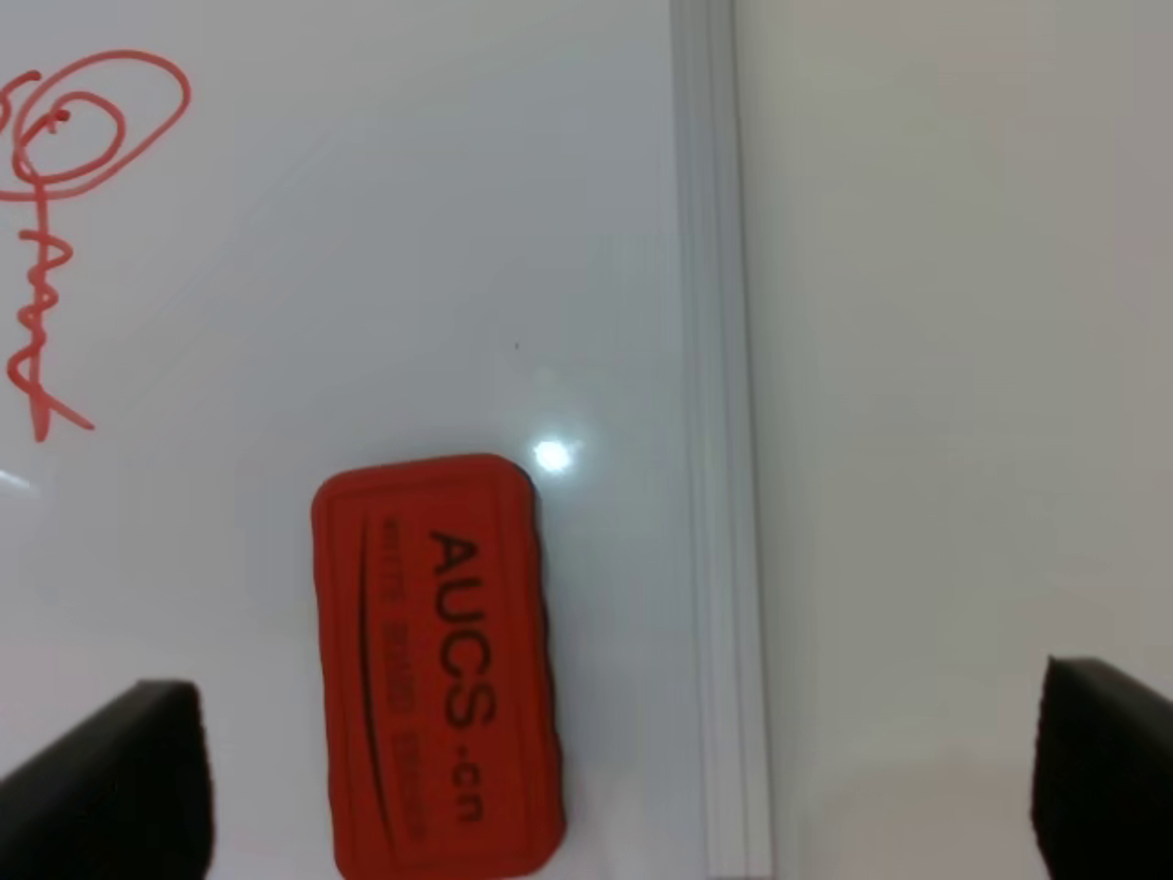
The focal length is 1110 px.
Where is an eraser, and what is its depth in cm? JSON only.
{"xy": [437, 670], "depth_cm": 28.0}
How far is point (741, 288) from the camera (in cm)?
31.5
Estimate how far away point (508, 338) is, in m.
0.315
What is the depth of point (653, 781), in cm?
29.7
